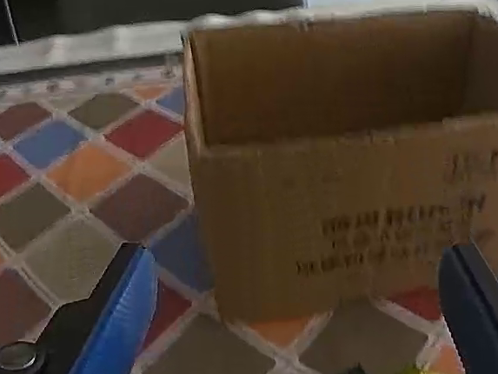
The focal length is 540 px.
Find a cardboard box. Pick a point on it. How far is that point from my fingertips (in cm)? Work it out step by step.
Where the fingertips would meet: at (295, 254), depth ≈ 13.1 cm
Cardboard box: at (348, 149), depth ≈ 26.2 cm
Forward = object depth − fingertip depth = 26.2 − 13.1 = 13.1 cm
Right of the fingertips ≈ 2.6 cm
Down from the fingertips ≈ -1.8 cm
Total distance = √(forward² + right² + down²) = √(13.1² + 2.6² + (-1.8)²) = 13.5 cm
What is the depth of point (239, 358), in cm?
32.1
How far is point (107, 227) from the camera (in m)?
0.42
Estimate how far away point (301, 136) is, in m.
0.43
